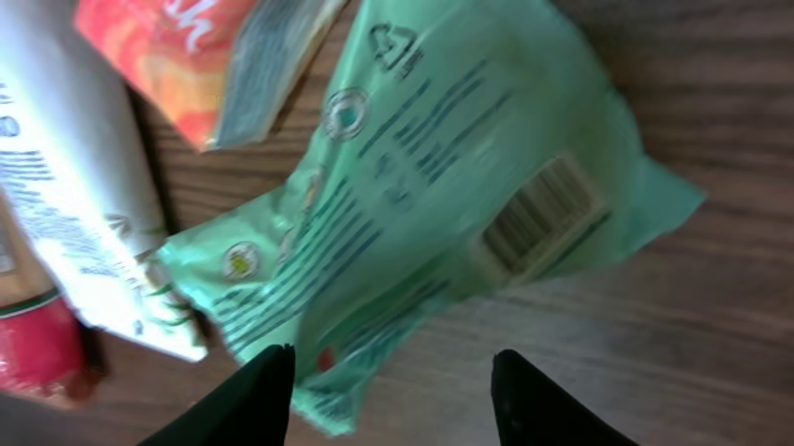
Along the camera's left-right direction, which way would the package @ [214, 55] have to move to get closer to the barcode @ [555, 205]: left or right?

Right.

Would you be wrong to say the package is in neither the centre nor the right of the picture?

No.

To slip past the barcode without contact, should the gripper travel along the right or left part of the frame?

Left.

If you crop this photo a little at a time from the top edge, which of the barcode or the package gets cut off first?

The package.

